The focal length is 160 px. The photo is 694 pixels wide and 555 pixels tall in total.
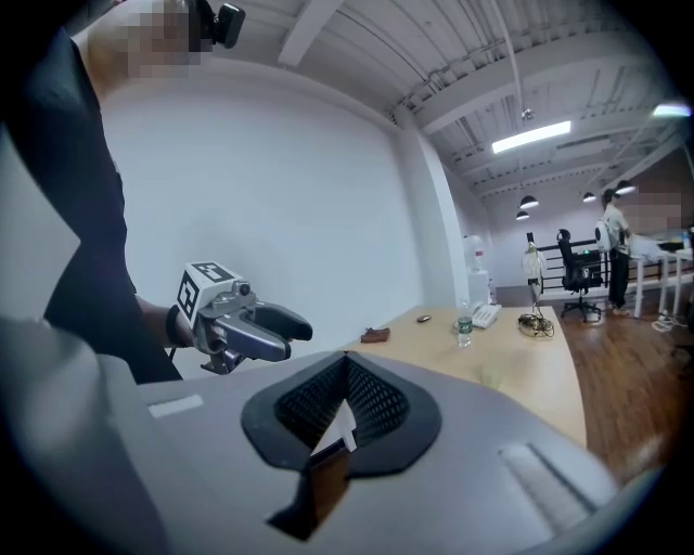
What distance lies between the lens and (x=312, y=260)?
85.7 centimetres

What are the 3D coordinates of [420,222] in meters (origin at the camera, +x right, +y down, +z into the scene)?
(0.699, -0.495, 1.493)

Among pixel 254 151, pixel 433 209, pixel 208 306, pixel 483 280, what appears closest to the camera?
pixel 208 306

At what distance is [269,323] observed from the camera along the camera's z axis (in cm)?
22.1

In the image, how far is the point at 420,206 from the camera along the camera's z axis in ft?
4.820

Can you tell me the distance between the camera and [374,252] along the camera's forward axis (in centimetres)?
113.1

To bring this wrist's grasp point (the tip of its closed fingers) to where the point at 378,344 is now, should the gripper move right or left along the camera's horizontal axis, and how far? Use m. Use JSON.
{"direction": "right", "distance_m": 0.171}

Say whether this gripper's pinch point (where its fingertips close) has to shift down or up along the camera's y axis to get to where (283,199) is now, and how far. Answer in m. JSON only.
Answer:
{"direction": "up", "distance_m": 0.437}

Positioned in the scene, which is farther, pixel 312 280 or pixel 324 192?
pixel 324 192

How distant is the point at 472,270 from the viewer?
178.2cm

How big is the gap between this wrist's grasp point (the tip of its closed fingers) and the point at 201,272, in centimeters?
20.8

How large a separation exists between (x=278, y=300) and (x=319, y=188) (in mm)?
685

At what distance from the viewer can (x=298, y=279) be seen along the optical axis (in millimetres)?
804

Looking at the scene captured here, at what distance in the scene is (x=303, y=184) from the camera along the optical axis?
33.60 inches

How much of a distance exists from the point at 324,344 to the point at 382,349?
0.310 m

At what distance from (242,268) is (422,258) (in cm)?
146.5

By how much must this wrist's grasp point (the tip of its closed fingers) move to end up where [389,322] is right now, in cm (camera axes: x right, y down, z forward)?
(30.0, 29.8, 101.6)

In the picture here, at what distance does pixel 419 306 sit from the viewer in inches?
53.36

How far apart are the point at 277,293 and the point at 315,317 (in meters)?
0.234

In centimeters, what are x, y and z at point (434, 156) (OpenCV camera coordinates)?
(98.3, -134.2, 152.4)

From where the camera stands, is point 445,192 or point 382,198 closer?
point 382,198

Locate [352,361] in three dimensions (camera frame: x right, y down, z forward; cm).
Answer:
(0.3, 5.5, 9.5)

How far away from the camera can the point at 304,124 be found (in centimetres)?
87.8

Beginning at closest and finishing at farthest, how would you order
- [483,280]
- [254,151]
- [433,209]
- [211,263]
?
[211,263]
[254,151]
[433,209]
[483,280]

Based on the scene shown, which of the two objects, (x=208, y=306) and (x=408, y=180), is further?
(x=408, y=180)

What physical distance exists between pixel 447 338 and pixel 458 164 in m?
3.572

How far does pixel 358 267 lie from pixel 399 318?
50.4cm
